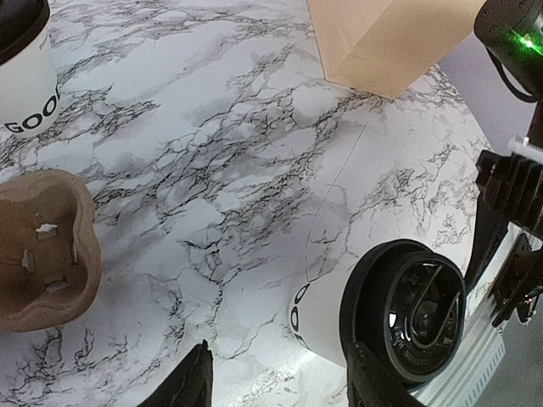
Q1. Compare the depth of pixel [144, 337] and pixel [417, 205]; which is closer to the camera?
A1. pixel [144, 337]

Q2. In this picture, how far from the camera is pixel [338, 131]?
A2. around 12.2 inches

Q3. Could you estimate how far pixel [478, 212] is from the camera?
A3. around 6.1 inches

Q4. the camera and pixel [408, 270] more than 2 inches apart?
A4. yes

